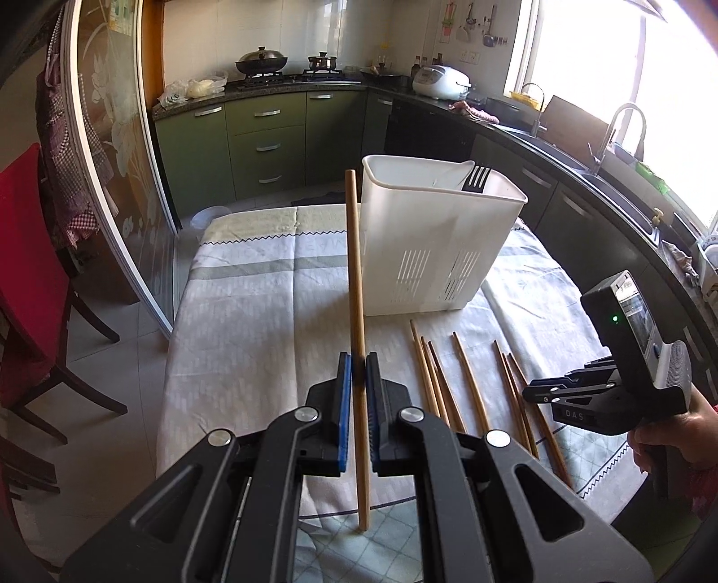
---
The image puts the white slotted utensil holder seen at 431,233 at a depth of 21.6cm.
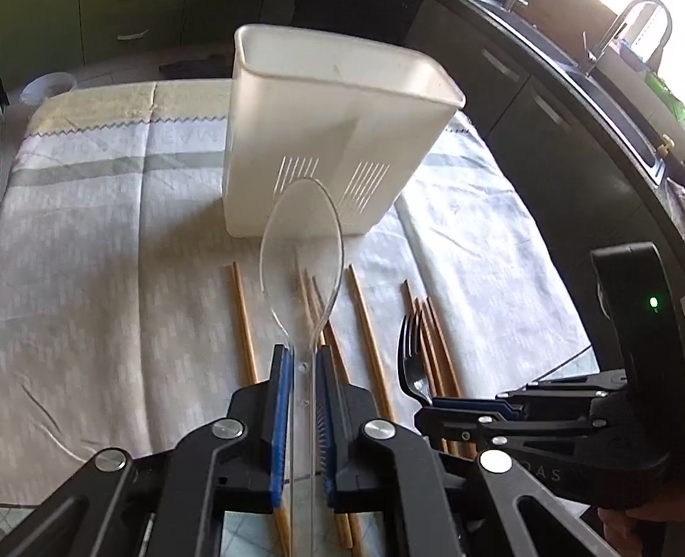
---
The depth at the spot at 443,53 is 89.1cm.
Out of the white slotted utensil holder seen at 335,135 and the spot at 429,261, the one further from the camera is the spot at 429,261.
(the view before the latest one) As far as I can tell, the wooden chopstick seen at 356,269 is 13.6cm from the camera.
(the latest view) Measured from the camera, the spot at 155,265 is 25.9cm away.
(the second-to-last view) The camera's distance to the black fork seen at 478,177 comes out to 23.8cm.
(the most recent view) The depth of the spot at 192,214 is 29.1cm.
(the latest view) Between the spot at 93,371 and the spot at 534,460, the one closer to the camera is the spot at 534,460.
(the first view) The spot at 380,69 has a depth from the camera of 141.4cm.
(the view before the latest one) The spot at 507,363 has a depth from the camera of 26.7cm.
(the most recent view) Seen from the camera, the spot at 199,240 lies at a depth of 28.2cm.
